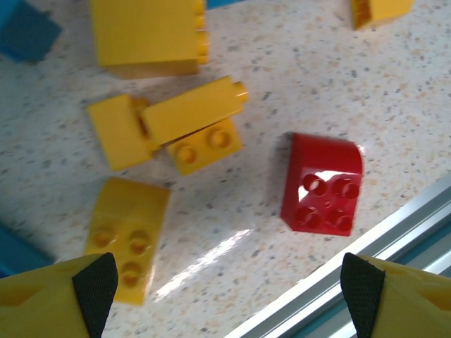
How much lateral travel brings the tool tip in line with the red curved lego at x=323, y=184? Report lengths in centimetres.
4.5 to the right

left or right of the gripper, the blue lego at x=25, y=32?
left

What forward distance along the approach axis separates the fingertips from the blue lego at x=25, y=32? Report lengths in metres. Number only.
0.055

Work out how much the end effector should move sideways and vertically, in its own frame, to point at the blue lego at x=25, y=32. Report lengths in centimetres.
8.4 to the left and 7.2 up

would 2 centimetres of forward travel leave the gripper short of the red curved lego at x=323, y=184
Yes

